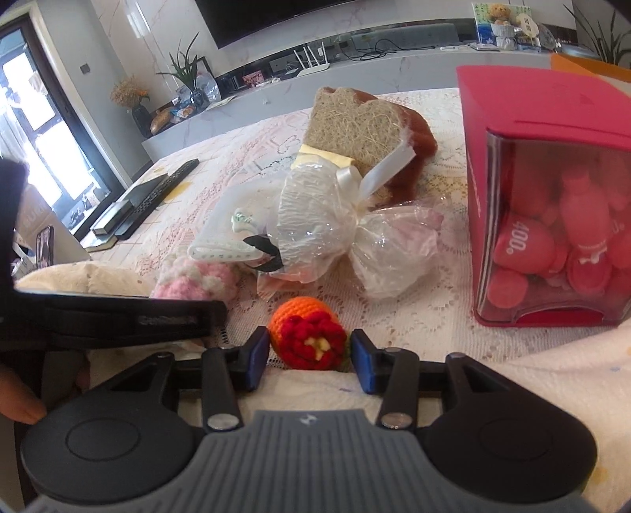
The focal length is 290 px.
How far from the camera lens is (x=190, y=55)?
5.339ft

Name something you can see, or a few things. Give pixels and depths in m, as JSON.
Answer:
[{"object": "red flower", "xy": [306, 334], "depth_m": 0.119}, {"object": "white ribbon", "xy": [388, 172], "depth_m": 0.139}]

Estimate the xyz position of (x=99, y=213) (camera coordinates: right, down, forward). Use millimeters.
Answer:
(-1956, -486, 2155)

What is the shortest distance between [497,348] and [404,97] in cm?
44.7

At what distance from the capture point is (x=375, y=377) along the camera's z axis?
9.0 cm

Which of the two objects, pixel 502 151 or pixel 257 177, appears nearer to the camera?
pixel 502 151

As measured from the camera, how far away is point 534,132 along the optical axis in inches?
2.86

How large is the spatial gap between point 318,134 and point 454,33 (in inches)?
68.79

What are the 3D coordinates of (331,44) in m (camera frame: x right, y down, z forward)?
(0.110, -1.350, 1.429)

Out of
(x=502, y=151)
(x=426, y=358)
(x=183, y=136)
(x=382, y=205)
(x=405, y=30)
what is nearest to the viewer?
(x=502, y=151)

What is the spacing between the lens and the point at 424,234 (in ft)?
0.535

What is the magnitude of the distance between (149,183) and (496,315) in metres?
0.643

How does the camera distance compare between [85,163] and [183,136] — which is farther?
[85,163]

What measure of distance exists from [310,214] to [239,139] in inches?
18.39

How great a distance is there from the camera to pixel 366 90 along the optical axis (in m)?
1.406

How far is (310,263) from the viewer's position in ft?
0.538

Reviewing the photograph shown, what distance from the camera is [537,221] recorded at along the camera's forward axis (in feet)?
0.308

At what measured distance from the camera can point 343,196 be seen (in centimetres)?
16.4
